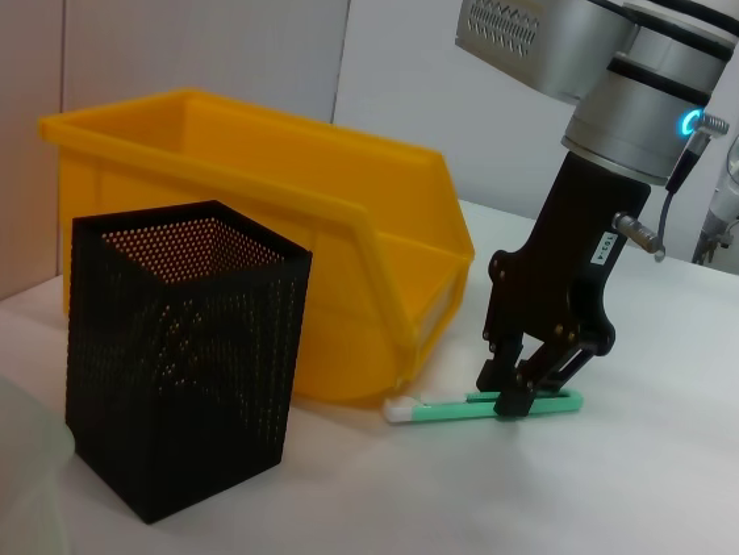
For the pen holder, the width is 95 mm.
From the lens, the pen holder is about 299 mm away.
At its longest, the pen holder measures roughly 134 mm.
